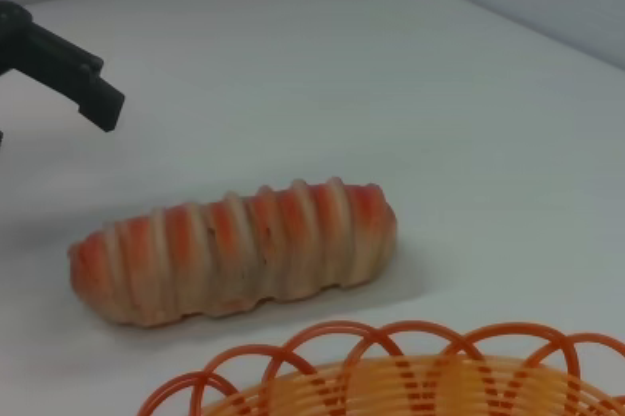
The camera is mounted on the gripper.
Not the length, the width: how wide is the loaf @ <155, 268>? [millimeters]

Around 52mm across.

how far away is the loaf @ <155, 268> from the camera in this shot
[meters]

Looks like 0.407m.

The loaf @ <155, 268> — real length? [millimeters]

About 144mm, I think.

